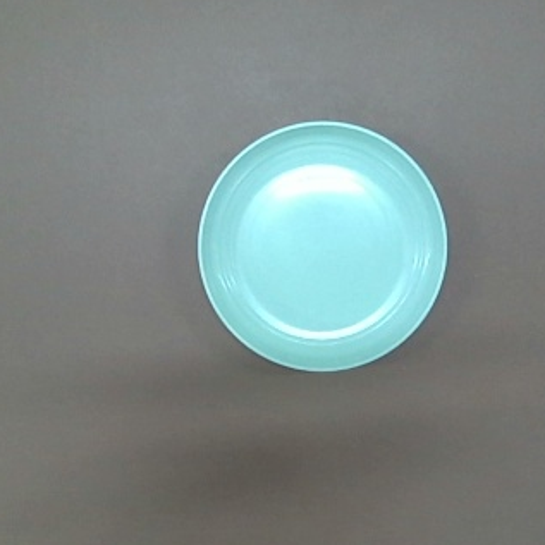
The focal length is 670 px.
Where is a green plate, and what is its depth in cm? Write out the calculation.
Location: (325, 244)
Endpoints: (196, 246), (447, 246)
Apparent size = 447 - 196 = 251 px
Real size ≈ 19.9 cm
Distance = focal length · real size / apparent size = 670 · 19.9 / 251 = 53.1 cm
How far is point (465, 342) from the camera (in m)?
0.566
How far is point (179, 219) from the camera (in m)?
0.546
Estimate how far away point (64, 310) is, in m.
0.557
